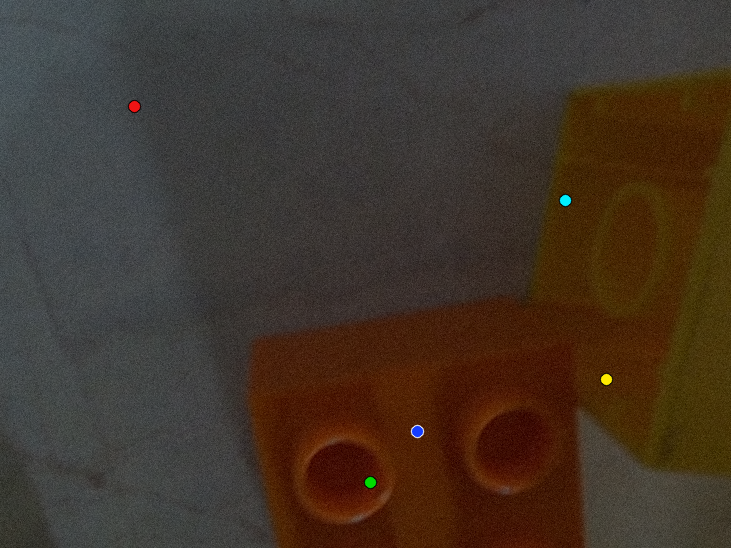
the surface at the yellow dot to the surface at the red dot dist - 5.6 cm
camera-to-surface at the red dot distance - 7.6 cm
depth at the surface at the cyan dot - 8.2 cm
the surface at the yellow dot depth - 6.7 cm
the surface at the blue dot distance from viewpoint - 6.7 cm
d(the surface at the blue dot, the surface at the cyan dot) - 3.2 cm
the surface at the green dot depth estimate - 6.6 cm
